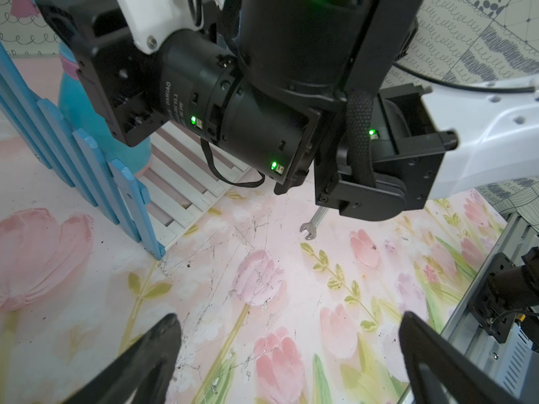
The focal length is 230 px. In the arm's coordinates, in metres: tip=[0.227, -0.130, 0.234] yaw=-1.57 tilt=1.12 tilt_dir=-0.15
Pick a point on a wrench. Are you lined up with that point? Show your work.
Wrench: at (308, 226)
Spot straight below the gripper: (237, 355)
Error right in the picture ~ 0.096 m
Error up in the picture ~ 0.173 m
Picture right, in the arm's axes = (cos(yaw), sin(yaw)) = (cos(-1.57), sin(-1.57)) = (0.001, -1.000)
Picture up, in the arm's axes = (-sin(yaw), cos(yaw)) = (1.000, 0.001)
Move = error right * picture right + error up * picture up = 0.096 * (0.001, -1.000) + 0.173 * (1.000, 0.001) = (0.173, -0.096) m
Goal = tip + move = (0.227, -0.130) + (0.173, -0.096) = (0.400, -0.226) m
Length of the move = sqrt(0.173**2 + (-0.096)**2) = 0.198 m
Lined up (within 0.02 m)? 0.198 >= 0.02, so no
